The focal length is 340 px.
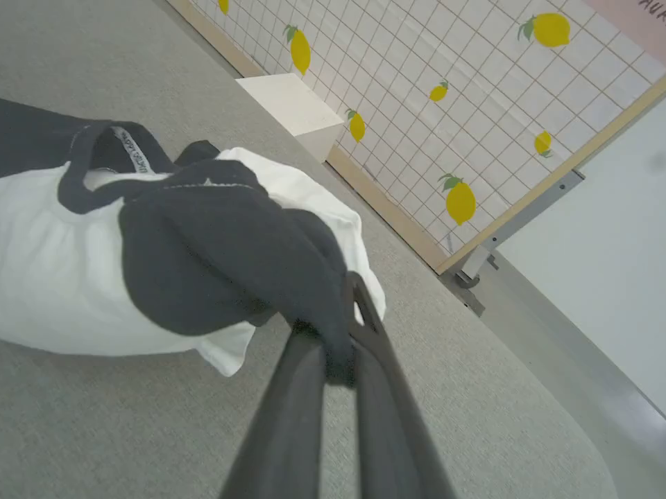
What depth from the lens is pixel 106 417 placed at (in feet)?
0.65

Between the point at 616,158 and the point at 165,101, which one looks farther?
the point at 616,158

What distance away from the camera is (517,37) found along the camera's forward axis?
63.3 centimetres

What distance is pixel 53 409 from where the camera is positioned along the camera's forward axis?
0.19 metres

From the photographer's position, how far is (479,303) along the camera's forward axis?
0.99 m

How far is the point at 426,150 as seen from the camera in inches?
33.01

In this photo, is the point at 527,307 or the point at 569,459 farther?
the point at 527,307

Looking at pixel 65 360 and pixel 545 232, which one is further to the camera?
pixel 545 232

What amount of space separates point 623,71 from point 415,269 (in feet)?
1.75

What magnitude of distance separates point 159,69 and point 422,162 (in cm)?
62.8

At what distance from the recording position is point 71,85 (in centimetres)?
32.4

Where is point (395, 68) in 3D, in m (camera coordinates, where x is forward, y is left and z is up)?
(0.801, -0.145, 0.426)

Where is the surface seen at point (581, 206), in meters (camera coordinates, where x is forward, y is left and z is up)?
(0.853, -0.617, 0.106)

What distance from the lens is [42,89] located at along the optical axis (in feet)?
1.00

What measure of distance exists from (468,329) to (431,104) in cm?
58.6

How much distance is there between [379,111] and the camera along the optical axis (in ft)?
2.86

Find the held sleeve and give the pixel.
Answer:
(229, 256)

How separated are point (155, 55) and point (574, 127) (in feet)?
2.33
